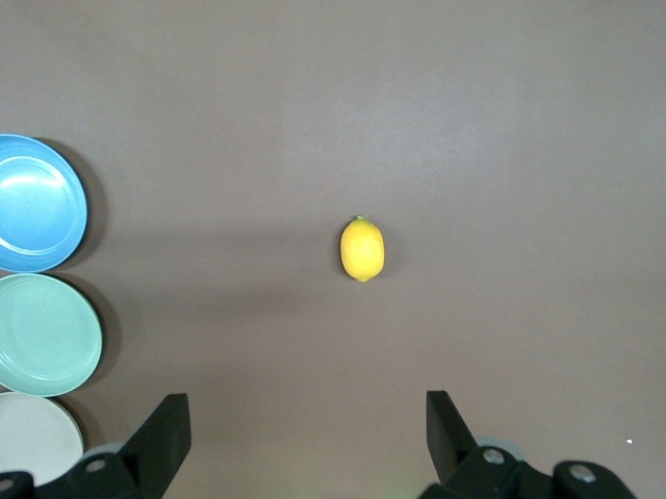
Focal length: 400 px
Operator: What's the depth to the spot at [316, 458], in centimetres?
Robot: 67 cm
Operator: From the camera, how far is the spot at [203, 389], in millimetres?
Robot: 648 mm
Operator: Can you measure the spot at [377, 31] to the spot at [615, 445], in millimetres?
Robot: 758 mm
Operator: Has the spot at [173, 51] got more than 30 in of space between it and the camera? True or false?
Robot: False
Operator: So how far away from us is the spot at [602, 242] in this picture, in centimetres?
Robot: 60 cm
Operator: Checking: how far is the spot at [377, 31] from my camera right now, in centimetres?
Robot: 55 cm
